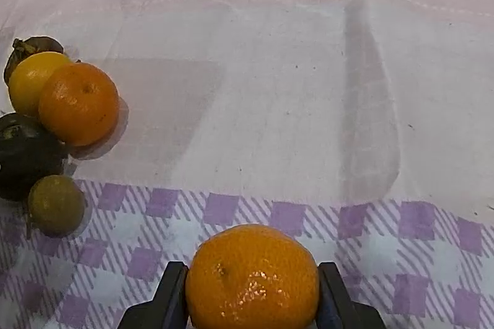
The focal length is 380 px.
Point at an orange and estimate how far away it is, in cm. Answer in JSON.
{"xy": [250, 290], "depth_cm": 9.4}
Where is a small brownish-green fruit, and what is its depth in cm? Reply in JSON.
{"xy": [57, 206], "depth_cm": 14.0}
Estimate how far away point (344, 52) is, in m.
0.167
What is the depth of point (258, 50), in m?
0.179
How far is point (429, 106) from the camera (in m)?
0.147
